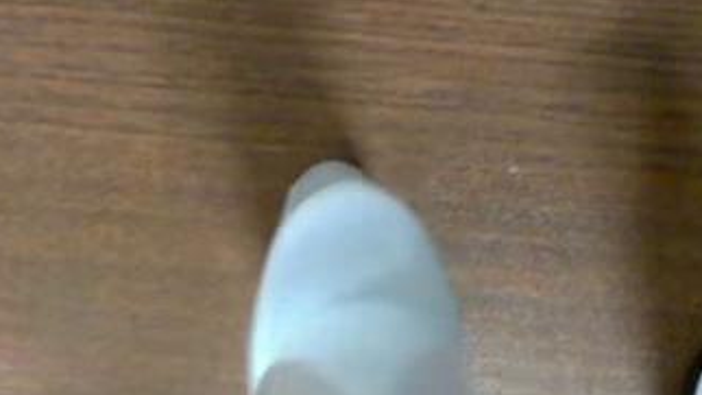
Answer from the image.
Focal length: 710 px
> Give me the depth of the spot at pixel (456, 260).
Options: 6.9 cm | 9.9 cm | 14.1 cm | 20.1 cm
20.1 cm
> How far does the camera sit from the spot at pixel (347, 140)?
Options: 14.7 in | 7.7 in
7.7 in
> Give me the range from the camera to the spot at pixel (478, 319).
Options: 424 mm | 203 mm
203 mm
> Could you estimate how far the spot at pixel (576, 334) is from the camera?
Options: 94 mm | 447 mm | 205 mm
205 mm
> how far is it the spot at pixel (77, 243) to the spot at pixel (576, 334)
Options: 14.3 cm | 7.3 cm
14.3 cm
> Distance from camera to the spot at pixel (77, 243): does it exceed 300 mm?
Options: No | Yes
No
